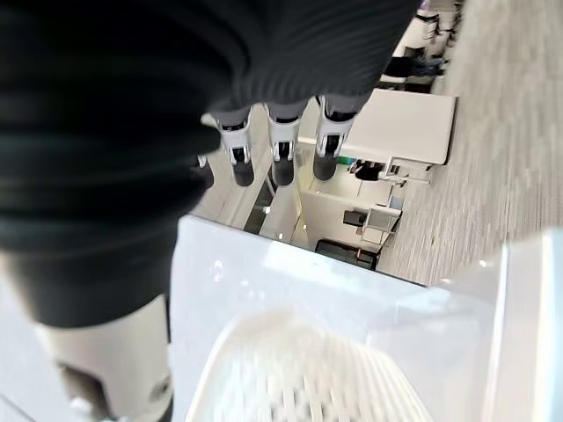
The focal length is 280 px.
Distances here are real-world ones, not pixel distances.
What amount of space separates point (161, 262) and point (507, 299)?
0.208 meters

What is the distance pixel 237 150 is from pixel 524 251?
0.184m

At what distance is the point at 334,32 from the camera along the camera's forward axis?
0.067m

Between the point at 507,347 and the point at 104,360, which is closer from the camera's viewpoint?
the point at 104,360

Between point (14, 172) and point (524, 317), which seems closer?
point (14, 172)

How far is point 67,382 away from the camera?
0.208 feet

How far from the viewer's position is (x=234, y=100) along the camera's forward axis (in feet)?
0.258

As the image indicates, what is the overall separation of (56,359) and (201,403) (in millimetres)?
104

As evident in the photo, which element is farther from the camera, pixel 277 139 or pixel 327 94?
pixel 277 139

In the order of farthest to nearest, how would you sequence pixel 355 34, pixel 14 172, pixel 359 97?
pixel 359 97
pixel 355 34
pixel 14 172

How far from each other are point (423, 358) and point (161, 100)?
0.291m

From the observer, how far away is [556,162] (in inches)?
34.67

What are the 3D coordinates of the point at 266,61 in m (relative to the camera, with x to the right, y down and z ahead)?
(0.000, -0.040, 0.069)

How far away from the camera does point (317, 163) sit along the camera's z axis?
174mm

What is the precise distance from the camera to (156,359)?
0.069m

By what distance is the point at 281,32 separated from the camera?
62mm

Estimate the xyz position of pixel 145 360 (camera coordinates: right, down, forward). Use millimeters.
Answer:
(-29, 33, 67)

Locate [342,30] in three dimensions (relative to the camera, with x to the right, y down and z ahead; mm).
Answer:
(18, -47, 67)

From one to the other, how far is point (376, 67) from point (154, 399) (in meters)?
0.112

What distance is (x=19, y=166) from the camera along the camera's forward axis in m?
0.047

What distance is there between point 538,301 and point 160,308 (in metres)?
0.194

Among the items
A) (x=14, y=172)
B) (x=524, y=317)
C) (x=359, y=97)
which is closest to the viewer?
(x=14, y=172)

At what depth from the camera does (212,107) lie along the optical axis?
0.212 ft
